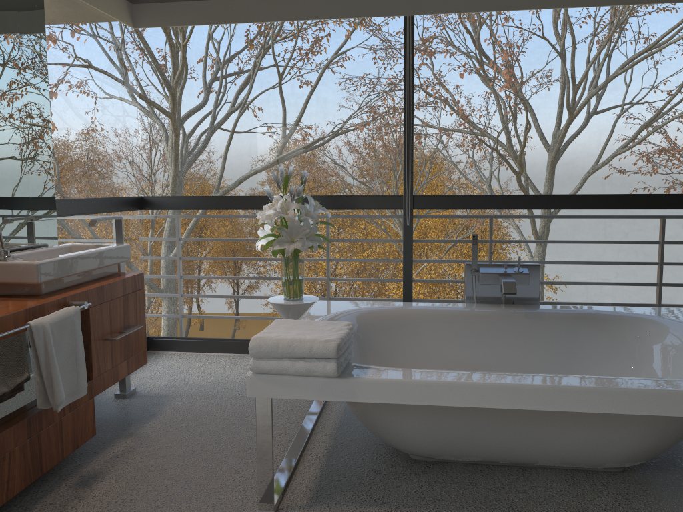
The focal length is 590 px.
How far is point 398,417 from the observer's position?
7.38 feet

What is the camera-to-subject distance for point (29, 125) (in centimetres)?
286

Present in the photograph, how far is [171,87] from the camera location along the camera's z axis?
15.2 metres

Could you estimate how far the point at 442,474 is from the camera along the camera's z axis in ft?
7.72

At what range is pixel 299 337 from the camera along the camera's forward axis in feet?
6.61

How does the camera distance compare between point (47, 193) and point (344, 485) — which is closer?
point (344, 485)

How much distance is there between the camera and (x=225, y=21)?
149 inches

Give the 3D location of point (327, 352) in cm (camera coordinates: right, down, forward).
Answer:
(-5, 34, 195)

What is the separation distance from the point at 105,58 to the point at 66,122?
95cm

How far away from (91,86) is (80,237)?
9611 mm

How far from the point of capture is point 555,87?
5339 millimetres

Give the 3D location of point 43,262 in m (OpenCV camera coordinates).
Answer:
(-1.18, 0.05, 2.34)

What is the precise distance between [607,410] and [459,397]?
461 mm

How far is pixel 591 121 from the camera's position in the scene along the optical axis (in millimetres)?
5251

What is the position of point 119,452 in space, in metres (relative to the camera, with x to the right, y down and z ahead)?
(-0.96, 0.88, 2.57)

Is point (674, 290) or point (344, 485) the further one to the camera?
point (674, 290)

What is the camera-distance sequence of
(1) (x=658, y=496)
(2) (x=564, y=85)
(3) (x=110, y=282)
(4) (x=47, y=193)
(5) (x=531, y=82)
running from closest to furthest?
(1) (x=658, y=496)
(3) (x=110, y=282)
(4) (x=47, y=193)
(5) (x=531, y=82)
(2) (x=564, y=85)

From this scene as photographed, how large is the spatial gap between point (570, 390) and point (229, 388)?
2.05 meters

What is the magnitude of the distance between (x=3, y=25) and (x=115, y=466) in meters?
2.00

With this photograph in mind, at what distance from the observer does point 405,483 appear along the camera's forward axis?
228 cm

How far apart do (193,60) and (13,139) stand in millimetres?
3791

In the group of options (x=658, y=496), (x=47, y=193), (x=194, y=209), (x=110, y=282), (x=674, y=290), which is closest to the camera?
(x=658, y=496)

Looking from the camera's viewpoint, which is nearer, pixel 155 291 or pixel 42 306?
pixel 42 306
